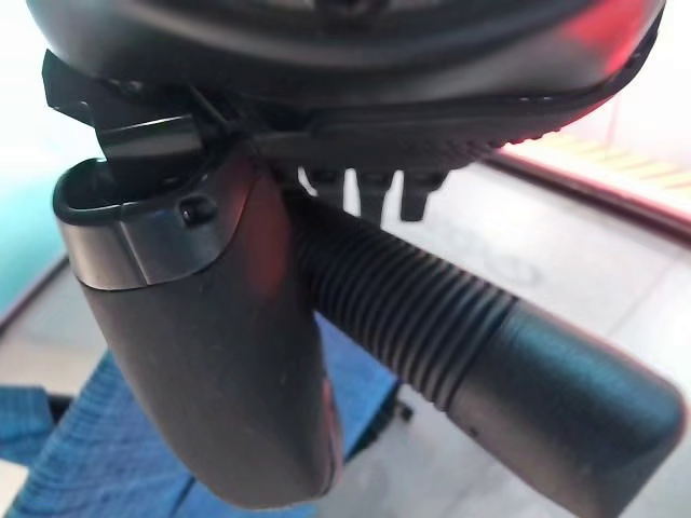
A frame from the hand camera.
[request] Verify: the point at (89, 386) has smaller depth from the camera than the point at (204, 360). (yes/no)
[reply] No.
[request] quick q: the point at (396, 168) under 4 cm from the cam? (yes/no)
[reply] No.
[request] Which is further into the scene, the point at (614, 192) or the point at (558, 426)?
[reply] The point at (614, 192).
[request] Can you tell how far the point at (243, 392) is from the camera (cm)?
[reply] 6.7 cm.
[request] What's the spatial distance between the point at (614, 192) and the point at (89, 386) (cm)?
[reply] 77.2 cm.
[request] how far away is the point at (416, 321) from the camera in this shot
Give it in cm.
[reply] 6.3 cm.
